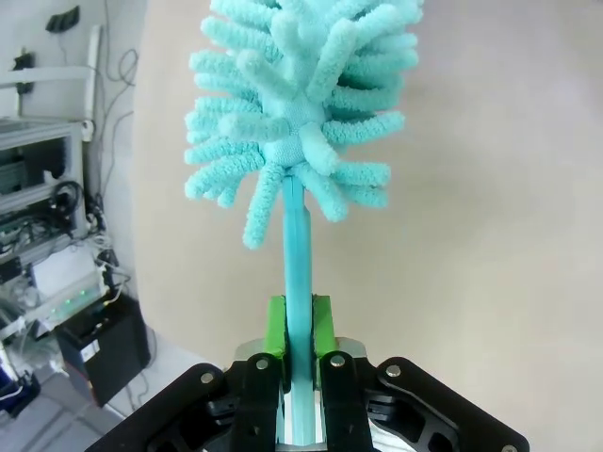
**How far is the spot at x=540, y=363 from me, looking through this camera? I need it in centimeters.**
~22.6 centimeters

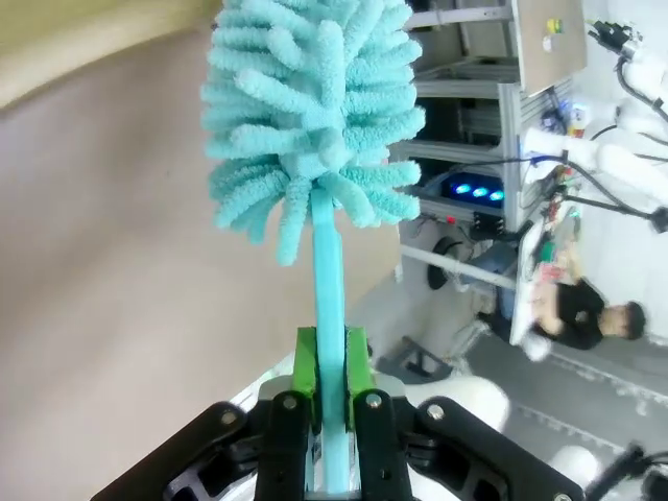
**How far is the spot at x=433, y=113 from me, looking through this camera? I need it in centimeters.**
~173.1 centimeters

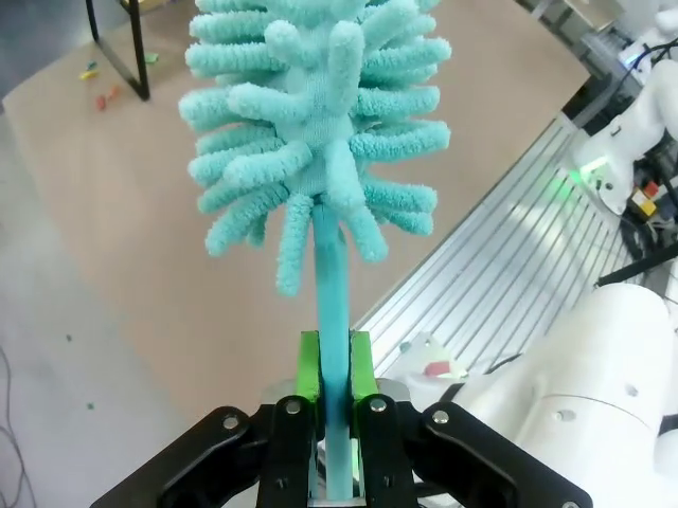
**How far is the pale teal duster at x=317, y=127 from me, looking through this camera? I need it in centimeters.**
~9.1 centimeters

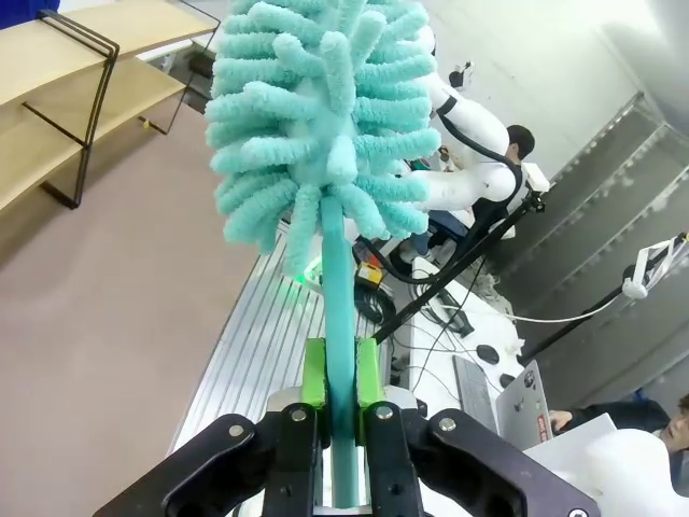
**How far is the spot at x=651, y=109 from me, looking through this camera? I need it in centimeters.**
~272.9 centimeters

